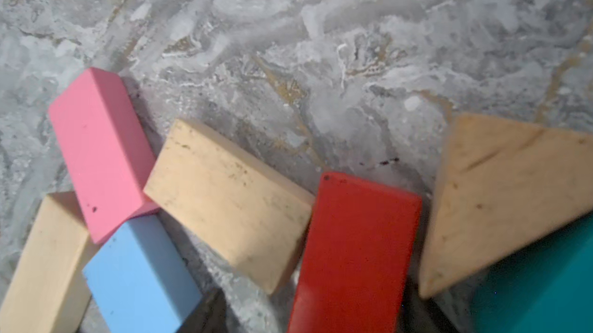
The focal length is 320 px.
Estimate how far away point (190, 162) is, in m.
0.10
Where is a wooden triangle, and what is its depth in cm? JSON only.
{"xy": [516, 186], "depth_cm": 6.5}
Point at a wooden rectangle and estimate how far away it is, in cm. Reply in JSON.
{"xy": [228, 201], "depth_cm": 9.4}
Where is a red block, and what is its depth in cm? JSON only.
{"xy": [349, 290], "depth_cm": 7.8}
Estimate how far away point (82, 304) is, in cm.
12.5
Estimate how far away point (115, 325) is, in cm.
10.5
